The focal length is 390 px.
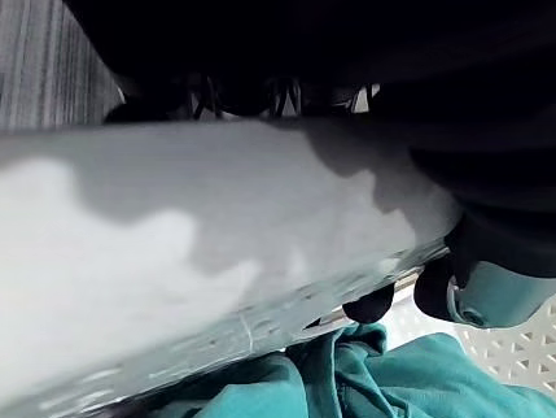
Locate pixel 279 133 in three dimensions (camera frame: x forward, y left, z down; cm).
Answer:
(6.3, 0.0, -1.1)

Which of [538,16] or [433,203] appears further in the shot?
[433,203]

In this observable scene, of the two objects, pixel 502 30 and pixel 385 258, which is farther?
pixel 385 258

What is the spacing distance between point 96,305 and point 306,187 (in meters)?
0.034

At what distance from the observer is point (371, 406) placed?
0.124m

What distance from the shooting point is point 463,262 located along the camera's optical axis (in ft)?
0.262

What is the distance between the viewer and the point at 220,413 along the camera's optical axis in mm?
96

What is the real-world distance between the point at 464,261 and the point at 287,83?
5.1cm

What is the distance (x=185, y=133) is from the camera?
5.9 cm

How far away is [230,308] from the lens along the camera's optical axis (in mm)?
65

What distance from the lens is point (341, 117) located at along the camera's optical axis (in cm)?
6.6

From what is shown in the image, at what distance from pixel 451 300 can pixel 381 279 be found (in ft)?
0.092

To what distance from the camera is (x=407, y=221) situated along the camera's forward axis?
0.072m

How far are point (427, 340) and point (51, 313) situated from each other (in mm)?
148

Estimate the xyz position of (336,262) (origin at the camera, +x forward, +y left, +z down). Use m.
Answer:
(0.068, -0.010, 0.010)

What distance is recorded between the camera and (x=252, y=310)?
70mm

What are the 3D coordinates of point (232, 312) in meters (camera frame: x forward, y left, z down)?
(0.067, 0.008, 0.018)

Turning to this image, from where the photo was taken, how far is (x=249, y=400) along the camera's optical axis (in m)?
0.101
